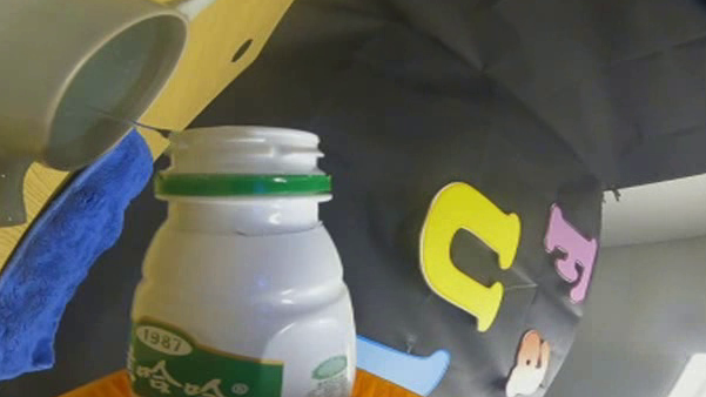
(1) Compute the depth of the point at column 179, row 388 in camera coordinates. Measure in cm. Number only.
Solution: 6.3
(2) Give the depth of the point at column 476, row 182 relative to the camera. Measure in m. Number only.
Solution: 0.804
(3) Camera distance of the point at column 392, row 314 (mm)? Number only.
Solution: 699
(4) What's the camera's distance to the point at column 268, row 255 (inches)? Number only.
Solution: 2.9
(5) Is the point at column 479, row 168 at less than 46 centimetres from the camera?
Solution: no
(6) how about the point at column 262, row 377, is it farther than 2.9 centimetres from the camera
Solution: yes
